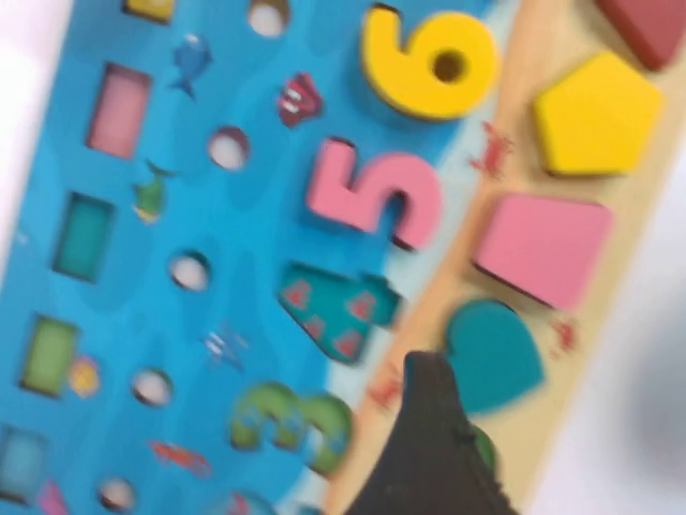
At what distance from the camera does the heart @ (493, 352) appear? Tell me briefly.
Approximately 0.192 meters.
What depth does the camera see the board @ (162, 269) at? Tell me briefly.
About 0.191 meters.
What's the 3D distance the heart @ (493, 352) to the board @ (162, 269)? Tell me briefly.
Approximately 0.100 meters.
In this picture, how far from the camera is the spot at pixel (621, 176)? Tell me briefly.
Close to 0.189 meters.
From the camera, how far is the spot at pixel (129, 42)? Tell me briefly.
0.181 meters, roughly.
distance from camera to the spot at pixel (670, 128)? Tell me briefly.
Around 0.187 meters.
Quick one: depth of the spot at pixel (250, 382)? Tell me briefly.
Depth: 0.198 meters.
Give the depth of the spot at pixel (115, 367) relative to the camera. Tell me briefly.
Somewhere near 0.197 meters.
